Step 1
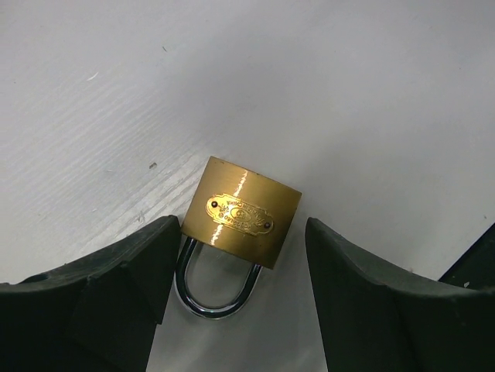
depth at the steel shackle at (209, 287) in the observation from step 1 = 15.2 cm
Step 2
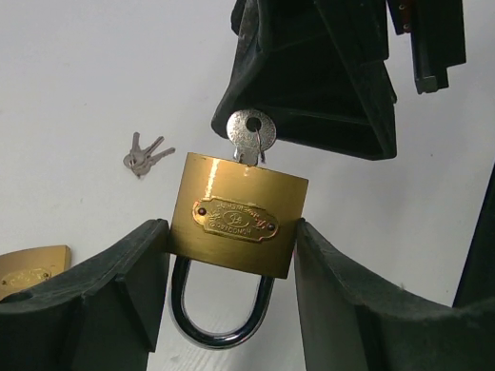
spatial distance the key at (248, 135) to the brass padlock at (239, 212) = 3.1 cm
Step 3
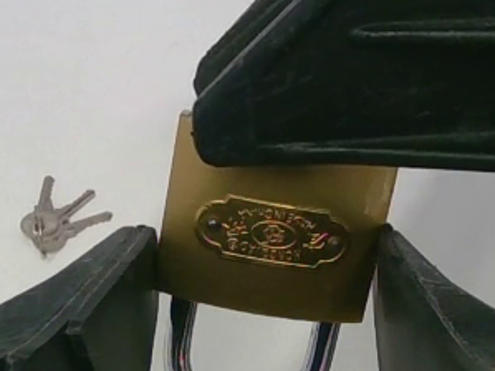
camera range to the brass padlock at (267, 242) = 13.5 cm
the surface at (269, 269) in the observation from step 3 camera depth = 13.6 cm
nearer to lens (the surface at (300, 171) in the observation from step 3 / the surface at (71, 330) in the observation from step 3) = the surface at (71, 330) in the observation from step 3
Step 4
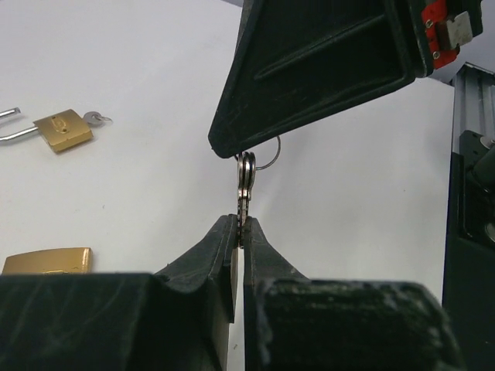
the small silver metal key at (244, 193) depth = 13.4 cm
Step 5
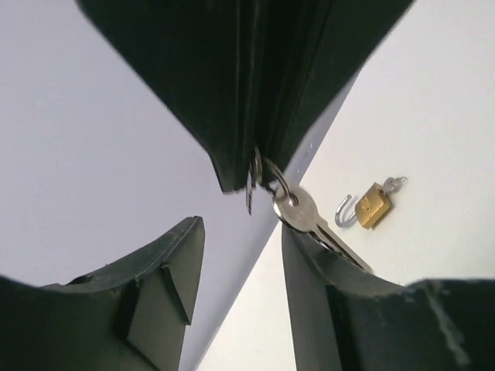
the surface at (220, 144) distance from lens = 7.4 cm
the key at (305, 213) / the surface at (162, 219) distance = 63.5 cm
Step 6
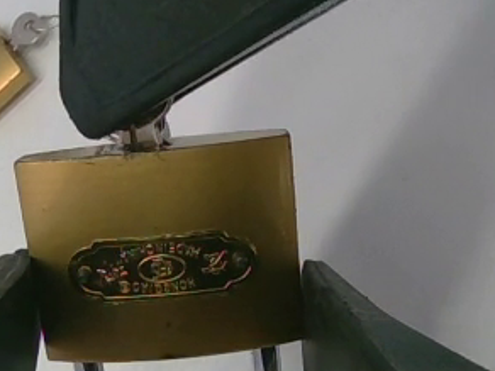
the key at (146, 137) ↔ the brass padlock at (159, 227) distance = 1.9 cm
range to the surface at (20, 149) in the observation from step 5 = 61.3 cm
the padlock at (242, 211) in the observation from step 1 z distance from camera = 13.4 cm
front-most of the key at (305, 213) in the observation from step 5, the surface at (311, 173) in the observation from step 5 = the key at (305, 213) in the observation from step 5
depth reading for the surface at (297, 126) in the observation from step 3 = 11.8 cm
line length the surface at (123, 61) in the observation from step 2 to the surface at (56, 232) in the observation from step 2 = 20.8 cm
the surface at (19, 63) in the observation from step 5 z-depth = 56.6 cm
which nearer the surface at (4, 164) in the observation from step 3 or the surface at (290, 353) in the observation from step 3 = the surface at (290, 353) in the observation from step 3
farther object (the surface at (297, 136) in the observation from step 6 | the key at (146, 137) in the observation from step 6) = the surface at (297, 136) in the observation from step 6
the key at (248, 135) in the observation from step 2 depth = 14.6 cm
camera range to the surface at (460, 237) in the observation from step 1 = 16.3 cm
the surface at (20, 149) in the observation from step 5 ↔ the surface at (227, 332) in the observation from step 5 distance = 58.8 cm
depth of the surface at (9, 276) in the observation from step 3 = 34.4 cm
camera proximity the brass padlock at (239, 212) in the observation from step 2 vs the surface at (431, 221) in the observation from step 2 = the brass padlock at (239, 212) in the observation from step 2
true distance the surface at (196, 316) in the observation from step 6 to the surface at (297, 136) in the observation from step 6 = 15.4 cm
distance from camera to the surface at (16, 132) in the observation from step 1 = 15.1 cm
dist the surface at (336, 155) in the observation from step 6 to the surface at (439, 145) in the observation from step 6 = 3.9 cm
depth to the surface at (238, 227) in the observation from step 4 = 13.0 cm
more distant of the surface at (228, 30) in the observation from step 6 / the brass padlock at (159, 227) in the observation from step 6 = the brass padlock at (159, 227) in the observation from step 6
